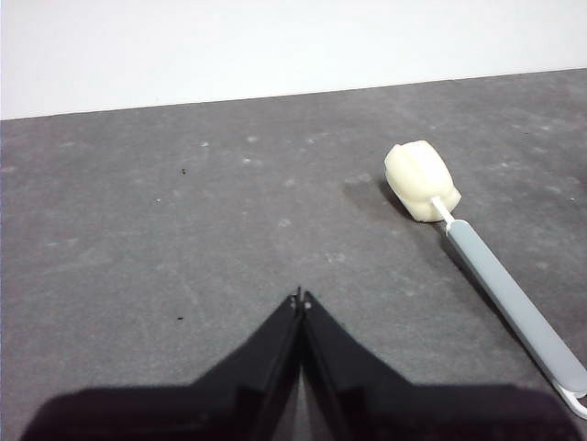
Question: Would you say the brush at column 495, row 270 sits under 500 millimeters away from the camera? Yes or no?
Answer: Yes

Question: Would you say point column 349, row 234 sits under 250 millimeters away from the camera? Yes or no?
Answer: No

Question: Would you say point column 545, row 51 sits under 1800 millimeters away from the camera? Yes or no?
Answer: Yes

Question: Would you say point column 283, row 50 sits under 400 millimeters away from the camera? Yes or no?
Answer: No

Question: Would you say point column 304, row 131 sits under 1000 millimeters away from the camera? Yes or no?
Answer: Yes

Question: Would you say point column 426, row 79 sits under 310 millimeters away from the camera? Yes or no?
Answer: No

